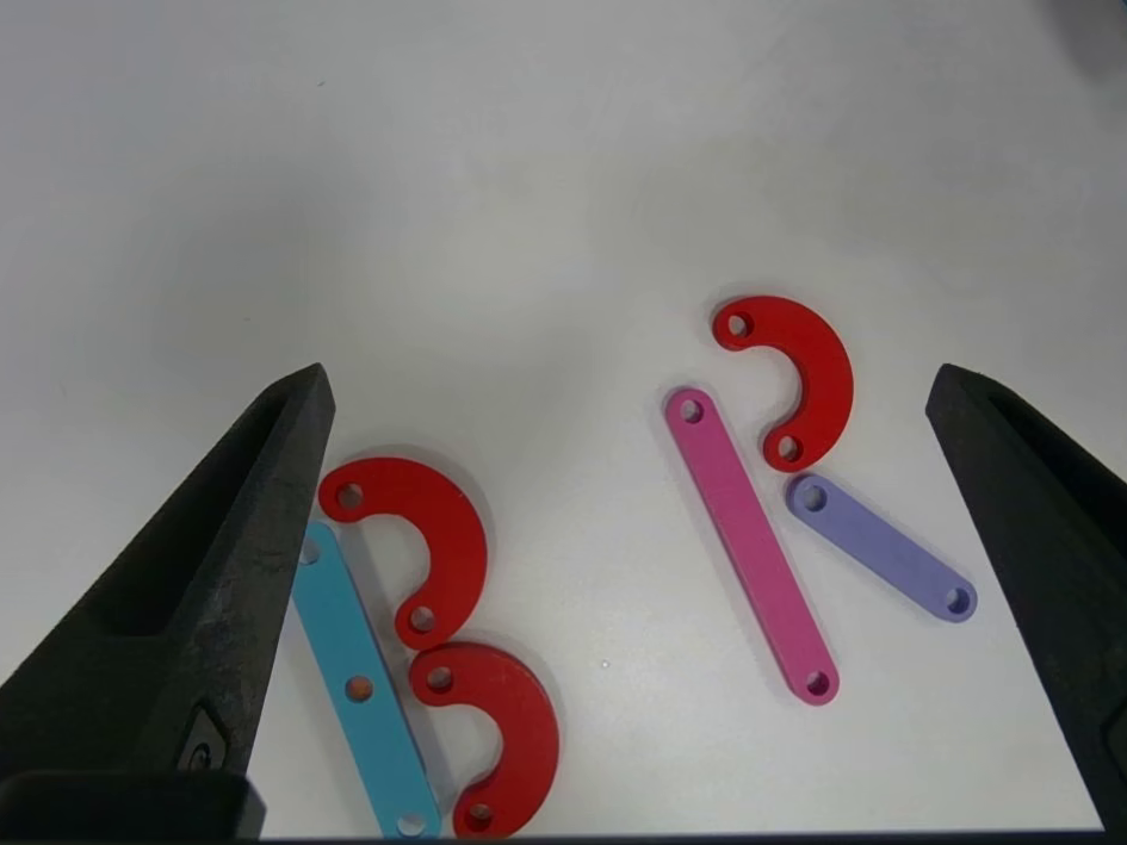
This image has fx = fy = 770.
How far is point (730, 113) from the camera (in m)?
0.301
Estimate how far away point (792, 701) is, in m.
0.294
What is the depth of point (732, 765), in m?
0.289
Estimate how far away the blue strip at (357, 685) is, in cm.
25.7
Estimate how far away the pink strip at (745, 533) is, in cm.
29.1
